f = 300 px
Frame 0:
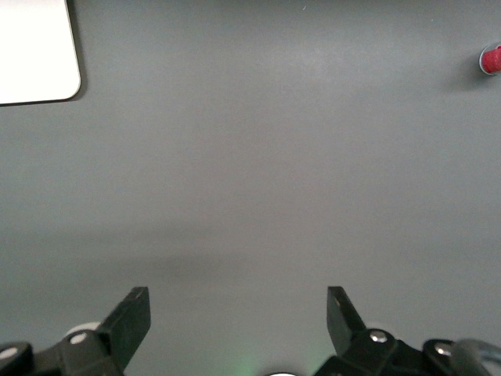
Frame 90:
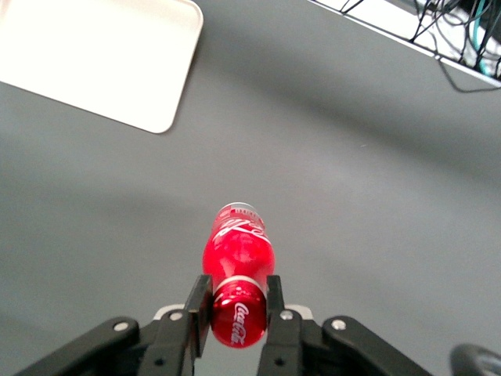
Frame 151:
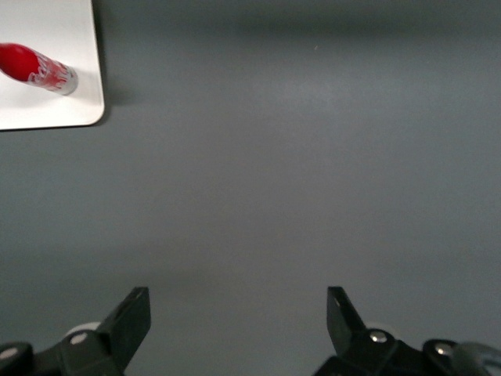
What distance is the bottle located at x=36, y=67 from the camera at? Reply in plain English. I'd say 16.4 inches.
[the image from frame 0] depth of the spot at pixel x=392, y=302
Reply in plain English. Maybe 24.1 inches.
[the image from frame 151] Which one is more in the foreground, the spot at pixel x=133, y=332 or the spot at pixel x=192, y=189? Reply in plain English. Looks like the spot at pixel x=133, y=332.
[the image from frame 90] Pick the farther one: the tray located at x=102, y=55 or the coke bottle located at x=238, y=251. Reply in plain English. The tray is further away.
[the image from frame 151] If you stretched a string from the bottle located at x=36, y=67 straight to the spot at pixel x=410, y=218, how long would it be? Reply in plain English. Roughly 27.4 inches.
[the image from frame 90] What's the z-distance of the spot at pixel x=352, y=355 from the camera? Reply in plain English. It's 3.5 inches away.
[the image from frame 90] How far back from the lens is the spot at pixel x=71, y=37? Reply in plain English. I'd say 23.3 inches.
